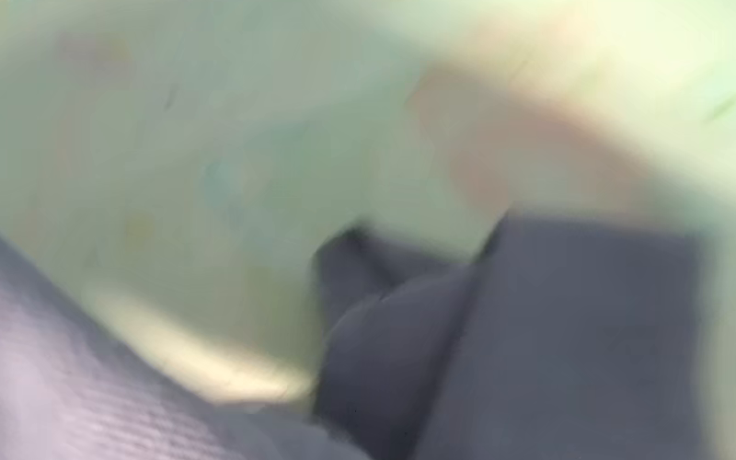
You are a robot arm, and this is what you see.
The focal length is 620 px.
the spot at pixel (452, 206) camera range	32.5cm.
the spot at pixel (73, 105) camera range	42.4cm.
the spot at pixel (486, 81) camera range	35.4cm.
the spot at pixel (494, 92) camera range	35.0cm.
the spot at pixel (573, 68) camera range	34.4cm.
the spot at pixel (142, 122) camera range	40.3cm.
